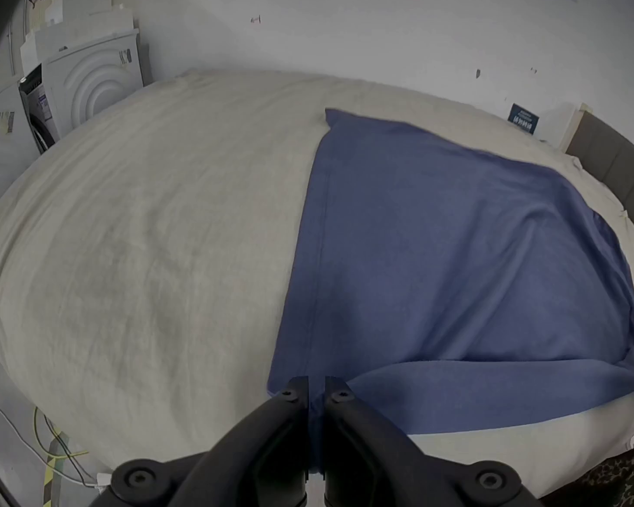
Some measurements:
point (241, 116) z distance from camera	37.2 cm.
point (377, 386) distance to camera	12.2 cm.
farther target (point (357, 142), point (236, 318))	Point (357, 142).
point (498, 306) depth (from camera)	16.3 cm.
